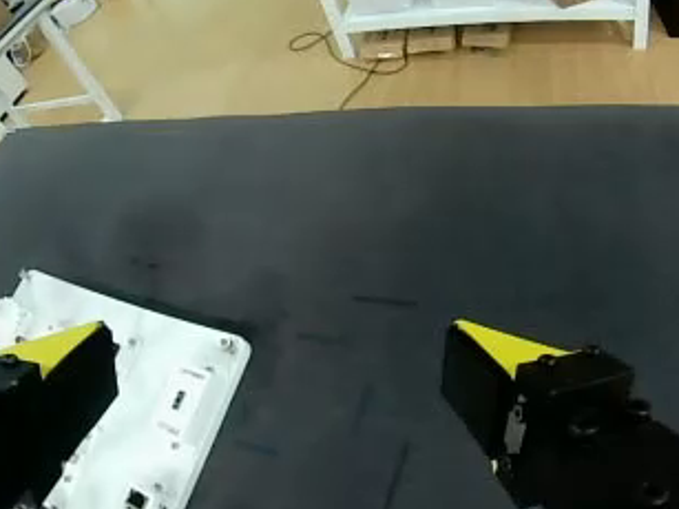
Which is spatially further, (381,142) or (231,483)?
(381,142)

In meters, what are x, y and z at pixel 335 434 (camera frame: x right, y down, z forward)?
(-0.001, 0.108, 0.264)

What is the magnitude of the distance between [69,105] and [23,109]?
0.980 feet

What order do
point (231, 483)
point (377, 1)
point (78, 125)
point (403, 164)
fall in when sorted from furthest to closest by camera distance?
point (377, 1), point (78, 125), point (403, 164), point (231, 483)

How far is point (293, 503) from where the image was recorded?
9.77 inches

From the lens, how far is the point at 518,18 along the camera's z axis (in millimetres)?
1287

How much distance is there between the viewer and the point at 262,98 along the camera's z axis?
160.9 cm

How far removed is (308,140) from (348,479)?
286 mm

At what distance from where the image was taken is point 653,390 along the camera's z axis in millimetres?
209

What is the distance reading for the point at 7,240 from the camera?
1.609 feet

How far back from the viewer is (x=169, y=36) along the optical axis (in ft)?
7.074

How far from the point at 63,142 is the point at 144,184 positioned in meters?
0.245

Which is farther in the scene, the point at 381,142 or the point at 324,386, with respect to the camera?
the point at 381,142

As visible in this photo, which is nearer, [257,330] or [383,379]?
[383,379]

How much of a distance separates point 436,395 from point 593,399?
0.640 ft

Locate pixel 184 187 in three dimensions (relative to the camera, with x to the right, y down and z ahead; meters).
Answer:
(-0.149, -0.063, 0.433)

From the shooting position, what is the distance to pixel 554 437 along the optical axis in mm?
71

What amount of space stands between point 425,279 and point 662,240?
0.160m

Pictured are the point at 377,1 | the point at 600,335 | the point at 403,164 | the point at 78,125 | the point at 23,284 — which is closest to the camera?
the point at 600,335

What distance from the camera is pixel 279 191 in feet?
1.270

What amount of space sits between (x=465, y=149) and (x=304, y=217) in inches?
5.34

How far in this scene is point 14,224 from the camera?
19.88 inches

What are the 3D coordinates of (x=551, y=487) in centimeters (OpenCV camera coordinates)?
(3.7, 4.2, 6.9)
